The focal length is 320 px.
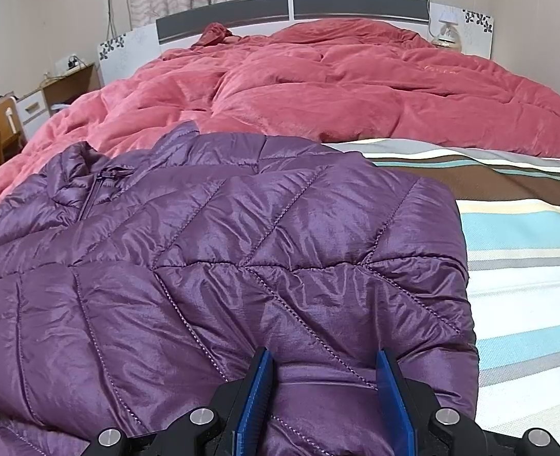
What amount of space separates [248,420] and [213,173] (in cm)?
16.8

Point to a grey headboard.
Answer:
(294, 7)

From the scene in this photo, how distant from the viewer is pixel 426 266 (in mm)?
122

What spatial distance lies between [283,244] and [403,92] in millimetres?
509

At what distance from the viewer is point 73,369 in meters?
0.11

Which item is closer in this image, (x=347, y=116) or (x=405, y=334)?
(x=405, y=334)

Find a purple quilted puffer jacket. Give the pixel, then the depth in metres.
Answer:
(202, 265), 0.144 metres

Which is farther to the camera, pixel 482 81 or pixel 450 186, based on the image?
pixel 482 81

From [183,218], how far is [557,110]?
753 millimetres

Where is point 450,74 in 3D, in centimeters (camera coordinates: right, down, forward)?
(39.0, -39.2, 62.4)

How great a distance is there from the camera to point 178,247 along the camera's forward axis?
0.16m

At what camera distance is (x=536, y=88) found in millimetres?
577

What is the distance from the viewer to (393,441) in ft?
0.24

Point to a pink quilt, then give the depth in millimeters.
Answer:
(376, 89), 505 millimeters

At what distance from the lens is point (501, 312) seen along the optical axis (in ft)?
0.43

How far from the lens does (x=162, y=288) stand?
0.14 meters

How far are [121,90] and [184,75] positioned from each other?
10.24 inches

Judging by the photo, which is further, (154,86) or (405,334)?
(154,86)

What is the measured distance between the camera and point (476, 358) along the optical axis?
9.8 centimetres

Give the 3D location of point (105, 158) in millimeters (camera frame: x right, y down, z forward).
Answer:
(-191, -82, 303)
